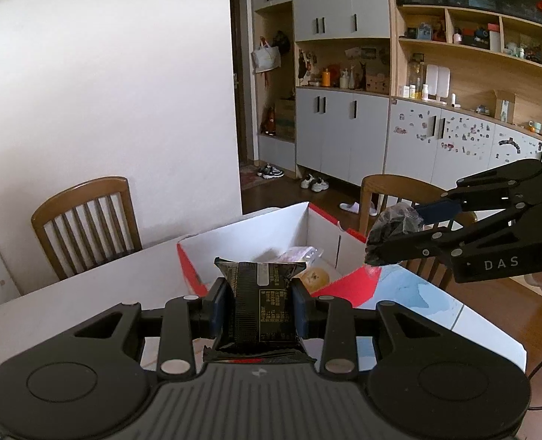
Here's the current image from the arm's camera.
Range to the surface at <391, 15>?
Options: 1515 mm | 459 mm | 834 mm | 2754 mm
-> 1515 mm
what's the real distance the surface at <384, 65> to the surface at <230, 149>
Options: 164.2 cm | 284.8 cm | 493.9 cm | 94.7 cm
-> 164.2 cm
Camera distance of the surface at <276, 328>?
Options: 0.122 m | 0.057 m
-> 0.122 m
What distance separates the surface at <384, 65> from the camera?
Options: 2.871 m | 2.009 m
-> 2.009 m
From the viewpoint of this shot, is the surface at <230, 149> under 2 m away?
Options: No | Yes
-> Yes
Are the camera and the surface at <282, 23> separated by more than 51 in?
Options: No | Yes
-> Yes
